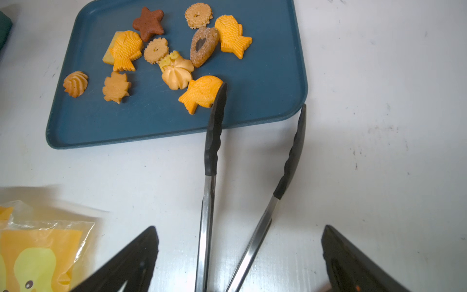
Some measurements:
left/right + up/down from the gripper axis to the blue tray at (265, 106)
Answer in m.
Move the gripper 0.034 m to the right and 0.036 m up.

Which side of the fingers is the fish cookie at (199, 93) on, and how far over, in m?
Maybe 0.050 m to the left.

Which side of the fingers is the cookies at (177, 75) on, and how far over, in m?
Maybe 0.084 m to the left.

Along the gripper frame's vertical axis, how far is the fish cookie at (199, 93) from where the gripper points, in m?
Shift 0.048 m up.

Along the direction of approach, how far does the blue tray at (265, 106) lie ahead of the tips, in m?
About 0.138 m.

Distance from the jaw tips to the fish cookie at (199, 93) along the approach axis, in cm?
15.2 cm or so.

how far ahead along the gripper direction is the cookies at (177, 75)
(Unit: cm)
About 17.7 cm, forward only.

